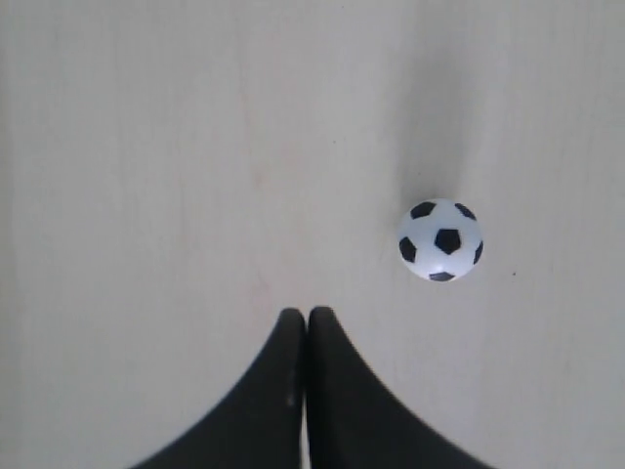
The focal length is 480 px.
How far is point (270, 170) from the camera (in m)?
0.22
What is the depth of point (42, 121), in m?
0.20
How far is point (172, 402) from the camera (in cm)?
22.8
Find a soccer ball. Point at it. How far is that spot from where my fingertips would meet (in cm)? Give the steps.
Where the fingertips would meet: pixel (309, 342), depth ≈ 12.0 cm
Soccer ball: pixel (441, 244), depth ≈ 19.2 cm
Ahead = object depth - fingertip depth = 19.2 - 12.0 = 7.2 cm
Right of the fingertips ≈ 5.3 cm
Down from the fingertips ≈ -2.0 cm
Distance = sqrt(ahead^2 + right^2 + down^2) = sqrt(7.2^2 + 5.3^2 + (-2.0)^2) = 9.2 cm
